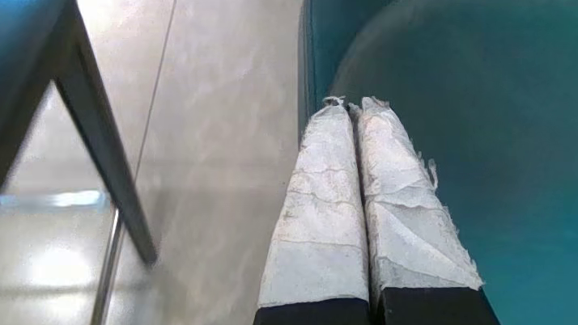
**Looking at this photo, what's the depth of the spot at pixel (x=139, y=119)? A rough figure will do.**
Its depth is about 125 cm.

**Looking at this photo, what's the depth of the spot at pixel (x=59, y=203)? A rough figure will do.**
Its depth is about 108 cm.

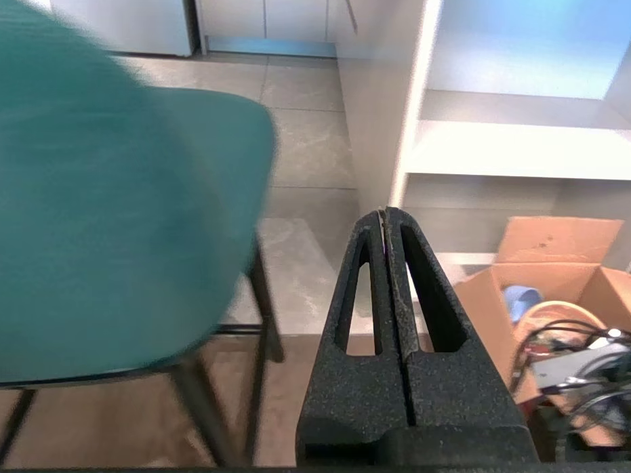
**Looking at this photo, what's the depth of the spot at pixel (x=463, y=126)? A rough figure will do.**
Its depth is about 86 cm.

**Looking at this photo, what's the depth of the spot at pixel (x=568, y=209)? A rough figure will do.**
Its depth is about 114 cm.

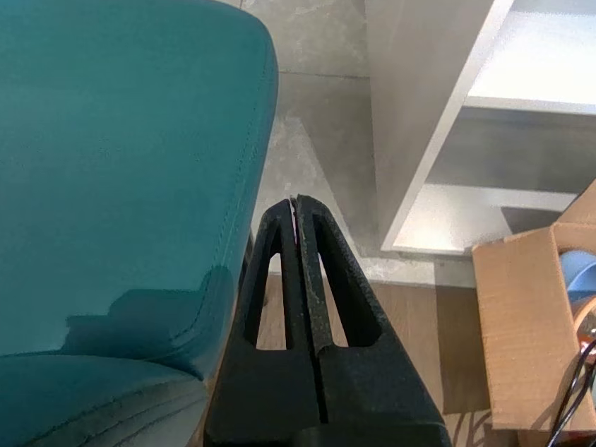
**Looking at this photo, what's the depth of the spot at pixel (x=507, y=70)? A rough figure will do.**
Its depth is about 56 cm.

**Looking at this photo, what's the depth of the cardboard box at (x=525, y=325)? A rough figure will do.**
Its depth is about 72 cm.

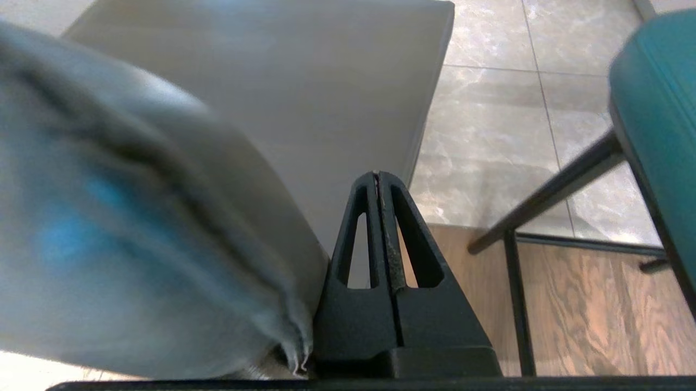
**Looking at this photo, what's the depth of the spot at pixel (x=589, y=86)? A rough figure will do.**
Its depth is about 114 cm.

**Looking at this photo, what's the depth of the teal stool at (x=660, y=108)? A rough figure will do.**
Its depth is about 31 cm.

